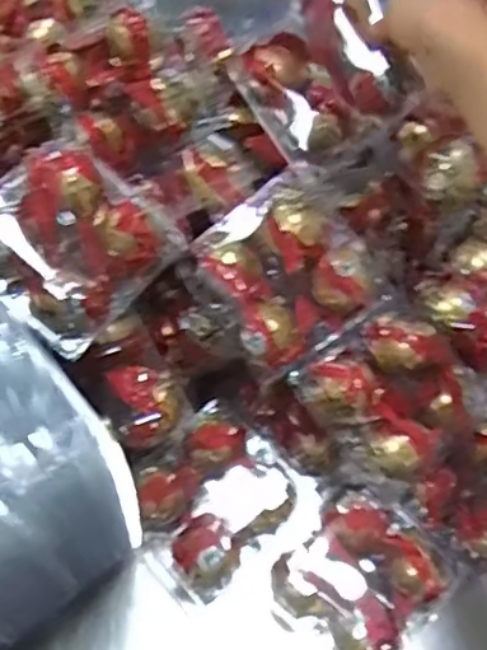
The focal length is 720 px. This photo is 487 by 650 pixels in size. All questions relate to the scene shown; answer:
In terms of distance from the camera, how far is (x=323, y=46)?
1.701 feet

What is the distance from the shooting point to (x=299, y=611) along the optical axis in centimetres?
48.6

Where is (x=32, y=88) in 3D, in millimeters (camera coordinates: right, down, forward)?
(-161, -180, 565)

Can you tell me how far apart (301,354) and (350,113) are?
17.9cm

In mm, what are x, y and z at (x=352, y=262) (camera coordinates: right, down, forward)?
(75, -43, 496)

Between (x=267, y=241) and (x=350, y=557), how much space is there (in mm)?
232

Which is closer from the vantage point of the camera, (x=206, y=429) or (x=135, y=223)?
(x=135, y=223)

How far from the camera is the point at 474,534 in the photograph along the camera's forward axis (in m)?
0.507

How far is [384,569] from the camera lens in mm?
496

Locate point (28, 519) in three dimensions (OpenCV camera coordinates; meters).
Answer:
(-0.102, 0.092, 0.335)

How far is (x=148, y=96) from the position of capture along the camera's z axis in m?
0.556

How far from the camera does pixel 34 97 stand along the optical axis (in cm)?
56.7

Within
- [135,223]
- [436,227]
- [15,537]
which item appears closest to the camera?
[15,537]

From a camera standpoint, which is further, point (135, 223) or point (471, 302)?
point (471, 302)

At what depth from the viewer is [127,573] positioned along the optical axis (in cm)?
54.4

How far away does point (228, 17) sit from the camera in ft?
3.312

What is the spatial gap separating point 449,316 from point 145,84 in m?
0.291

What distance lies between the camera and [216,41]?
74.8cm

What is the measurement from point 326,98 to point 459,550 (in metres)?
0.345

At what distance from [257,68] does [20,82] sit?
18.7cm

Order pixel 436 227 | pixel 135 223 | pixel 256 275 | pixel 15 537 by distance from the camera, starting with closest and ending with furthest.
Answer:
pixel 15 537, pixel 135 223, pixel 256 275, pixel 436 227

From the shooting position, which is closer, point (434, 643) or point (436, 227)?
point (434, 643)

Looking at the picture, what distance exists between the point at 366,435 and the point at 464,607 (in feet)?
0.510
